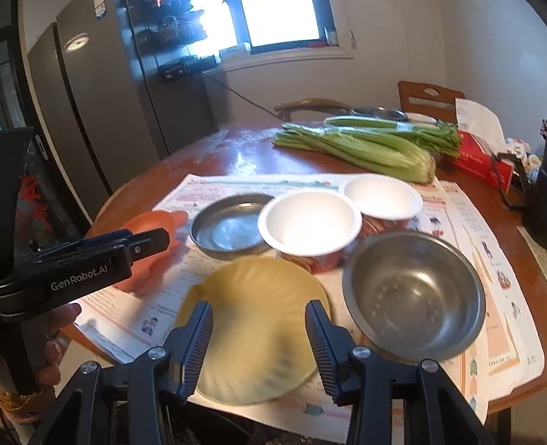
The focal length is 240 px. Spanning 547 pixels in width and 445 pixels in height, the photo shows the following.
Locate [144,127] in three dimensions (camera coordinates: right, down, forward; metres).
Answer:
(-0.563, -0.434, 0.899)

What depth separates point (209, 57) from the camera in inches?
42.43

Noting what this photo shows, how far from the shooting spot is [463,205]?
320mm

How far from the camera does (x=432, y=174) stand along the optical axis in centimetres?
36.1

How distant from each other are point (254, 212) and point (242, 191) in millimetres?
77

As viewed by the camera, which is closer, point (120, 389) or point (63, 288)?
point (120, 389)

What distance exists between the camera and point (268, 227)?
259mm

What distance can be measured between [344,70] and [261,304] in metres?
1.44

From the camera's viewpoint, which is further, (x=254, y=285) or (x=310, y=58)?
(x=310, y=58)

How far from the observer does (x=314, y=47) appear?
1149mm

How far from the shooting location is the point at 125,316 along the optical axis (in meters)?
0.24

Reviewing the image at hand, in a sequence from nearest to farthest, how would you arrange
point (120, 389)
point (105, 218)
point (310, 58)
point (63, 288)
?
point (120, 389)
point (63, 288)
point (105, 218)
point (310, 58)

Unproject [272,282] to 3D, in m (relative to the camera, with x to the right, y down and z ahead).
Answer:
(0.000, 0.061, 0.242)

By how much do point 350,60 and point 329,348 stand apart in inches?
59.77

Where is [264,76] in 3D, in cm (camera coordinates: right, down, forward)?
(-4.4, -90.1, 128.9)

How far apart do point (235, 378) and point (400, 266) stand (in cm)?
20.0

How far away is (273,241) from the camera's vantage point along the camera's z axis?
0.23 meters

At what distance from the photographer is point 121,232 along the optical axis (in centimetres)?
19.2

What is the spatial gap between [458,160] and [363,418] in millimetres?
564

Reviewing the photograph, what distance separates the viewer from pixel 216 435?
0.700 feet

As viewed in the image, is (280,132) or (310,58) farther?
(310,58)

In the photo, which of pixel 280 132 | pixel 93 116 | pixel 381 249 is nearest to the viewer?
pixel 381 249

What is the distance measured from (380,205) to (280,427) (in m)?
0.30
